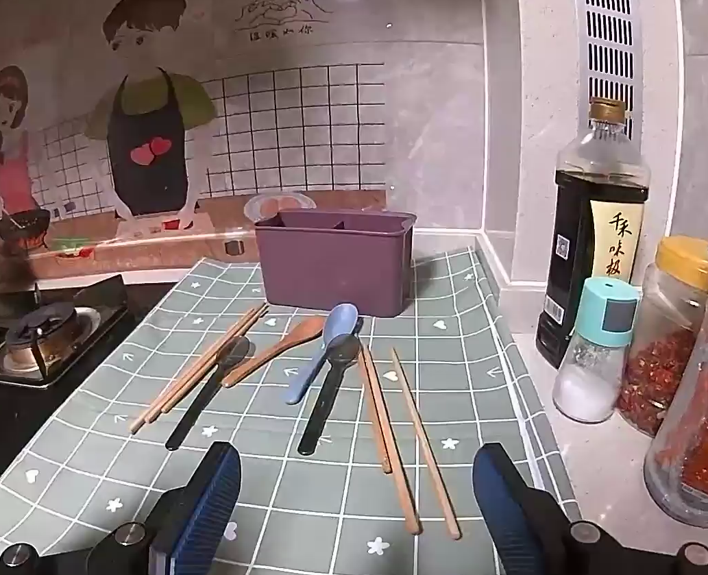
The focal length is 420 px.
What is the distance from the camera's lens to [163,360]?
0.436 m

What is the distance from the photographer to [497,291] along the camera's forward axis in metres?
0.461

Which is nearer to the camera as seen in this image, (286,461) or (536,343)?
(286,461)

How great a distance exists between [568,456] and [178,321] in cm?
47.1

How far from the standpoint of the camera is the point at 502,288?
1.469 feet

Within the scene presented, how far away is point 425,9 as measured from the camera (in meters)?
0.504

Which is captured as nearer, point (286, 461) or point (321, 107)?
point (286, 461)

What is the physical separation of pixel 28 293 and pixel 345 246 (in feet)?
2.235

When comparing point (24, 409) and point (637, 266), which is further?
point (637, 266)

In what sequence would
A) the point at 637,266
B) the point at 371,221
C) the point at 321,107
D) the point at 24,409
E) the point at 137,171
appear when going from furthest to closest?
the point at 137,171 → the point at 321,107 → the point at 371,221 → the point at 637,266 → the point at 24,409

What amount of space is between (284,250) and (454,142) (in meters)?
0.294

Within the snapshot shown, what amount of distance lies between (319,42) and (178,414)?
523mm

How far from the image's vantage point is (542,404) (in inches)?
13.55

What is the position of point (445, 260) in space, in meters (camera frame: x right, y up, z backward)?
(0.135, 0.042, -0.612)

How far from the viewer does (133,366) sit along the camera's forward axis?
0.420 m

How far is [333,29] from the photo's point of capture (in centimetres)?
53.2

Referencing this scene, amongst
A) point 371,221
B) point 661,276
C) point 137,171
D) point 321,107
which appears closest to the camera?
point 661,276

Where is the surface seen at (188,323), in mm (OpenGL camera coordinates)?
(-211, -43, -508)

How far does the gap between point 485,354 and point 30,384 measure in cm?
51.9

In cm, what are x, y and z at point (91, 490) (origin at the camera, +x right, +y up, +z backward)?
(-21.2, -15.5, -26.0)

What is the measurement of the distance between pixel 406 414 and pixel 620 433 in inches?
7.64

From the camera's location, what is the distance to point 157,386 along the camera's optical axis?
392 millimetres

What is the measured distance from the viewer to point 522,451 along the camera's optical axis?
28.4cm
